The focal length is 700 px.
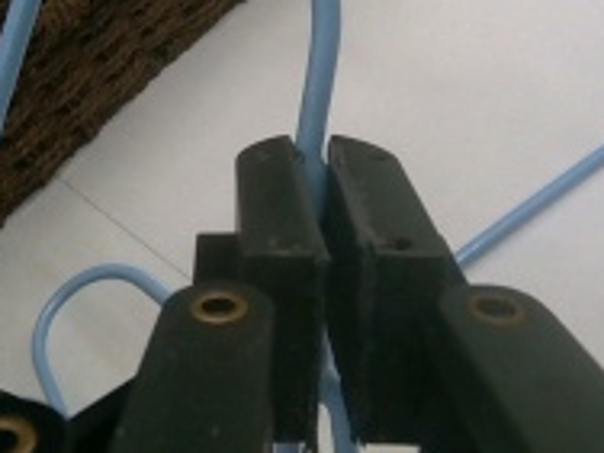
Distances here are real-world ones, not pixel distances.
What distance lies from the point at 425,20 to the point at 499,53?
3.5 cm

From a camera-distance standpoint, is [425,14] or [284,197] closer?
[284,197]

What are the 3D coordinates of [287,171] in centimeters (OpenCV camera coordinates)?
(-0.2, -0.8, 9.6)

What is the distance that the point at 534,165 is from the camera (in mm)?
246

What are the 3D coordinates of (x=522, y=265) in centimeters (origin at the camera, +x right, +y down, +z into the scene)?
(6.9, 1.2, 22.8)

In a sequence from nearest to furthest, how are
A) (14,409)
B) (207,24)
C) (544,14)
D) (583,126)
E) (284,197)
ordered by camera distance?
(14,409), (284,197), (583,126), (544,14), (207,24)

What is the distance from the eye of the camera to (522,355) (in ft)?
0.219

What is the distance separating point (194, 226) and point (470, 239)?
3.81 inches

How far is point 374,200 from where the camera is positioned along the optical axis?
89 mm

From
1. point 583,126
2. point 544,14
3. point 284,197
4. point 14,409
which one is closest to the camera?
point 14,409

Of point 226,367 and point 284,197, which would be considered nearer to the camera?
point 226,367

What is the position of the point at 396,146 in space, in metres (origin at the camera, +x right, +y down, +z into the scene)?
(0.034, -0.030, 0.259)

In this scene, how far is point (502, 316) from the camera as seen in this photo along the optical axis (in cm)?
7.3

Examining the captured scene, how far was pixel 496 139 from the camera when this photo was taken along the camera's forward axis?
0.833ft

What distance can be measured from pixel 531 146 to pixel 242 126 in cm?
10.8

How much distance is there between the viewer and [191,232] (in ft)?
0.835

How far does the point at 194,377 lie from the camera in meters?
0.061

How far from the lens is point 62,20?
0.239m

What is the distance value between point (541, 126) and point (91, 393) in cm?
18.0

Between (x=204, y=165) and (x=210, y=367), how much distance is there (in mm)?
212

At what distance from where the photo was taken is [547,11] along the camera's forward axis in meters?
0.282

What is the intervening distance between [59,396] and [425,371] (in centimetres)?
18.0

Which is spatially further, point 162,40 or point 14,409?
point 162,40
